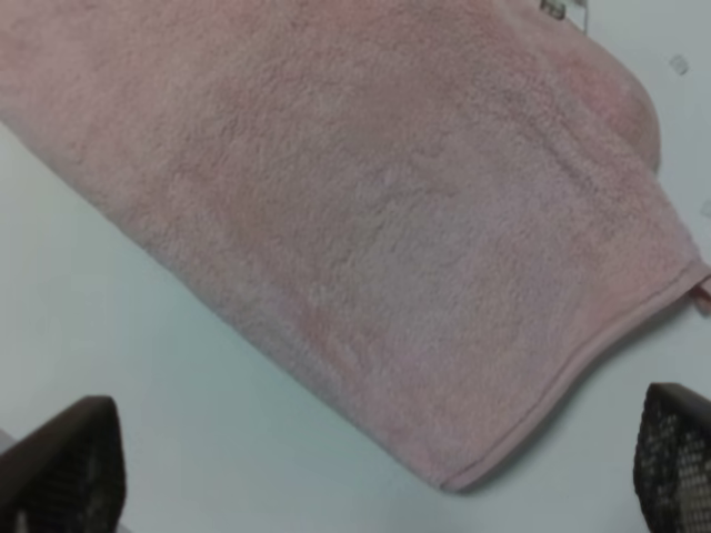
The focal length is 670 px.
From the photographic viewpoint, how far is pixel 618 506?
0.933 ft

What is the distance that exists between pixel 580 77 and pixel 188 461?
0.219 metres

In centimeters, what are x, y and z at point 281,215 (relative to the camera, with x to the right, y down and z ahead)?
(-3.0, -2.0, 26.3)

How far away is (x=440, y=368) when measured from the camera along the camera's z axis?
264mm

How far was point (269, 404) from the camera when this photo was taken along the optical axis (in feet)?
0.924

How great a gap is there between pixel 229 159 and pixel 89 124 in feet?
0.185

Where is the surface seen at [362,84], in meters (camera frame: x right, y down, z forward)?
(0.002, -0.070, 0.261)

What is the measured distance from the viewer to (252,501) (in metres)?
0.280

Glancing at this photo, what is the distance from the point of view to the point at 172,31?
0.861 feet

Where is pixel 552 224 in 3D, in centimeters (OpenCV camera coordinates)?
(7.6, -1.7, 26.6)

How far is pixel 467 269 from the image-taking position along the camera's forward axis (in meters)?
0.268

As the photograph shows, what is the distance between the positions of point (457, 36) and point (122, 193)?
0.143m

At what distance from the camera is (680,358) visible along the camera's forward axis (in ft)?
0.914

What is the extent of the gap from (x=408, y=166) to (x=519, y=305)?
0.229 ft

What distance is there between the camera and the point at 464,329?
265mm

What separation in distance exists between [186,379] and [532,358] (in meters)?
0.140

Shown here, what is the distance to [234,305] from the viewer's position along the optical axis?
0.265 meters
